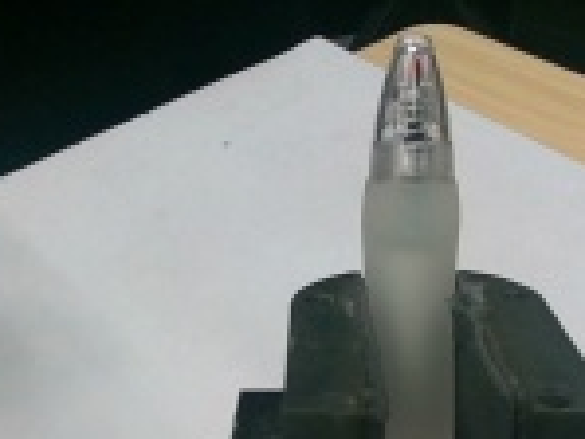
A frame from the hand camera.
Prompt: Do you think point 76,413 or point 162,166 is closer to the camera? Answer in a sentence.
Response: Point 76,413 is in front.

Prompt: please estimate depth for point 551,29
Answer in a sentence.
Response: It's about 155.3 cm away.

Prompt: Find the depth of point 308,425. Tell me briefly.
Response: Somewhere near 7.6 cm.

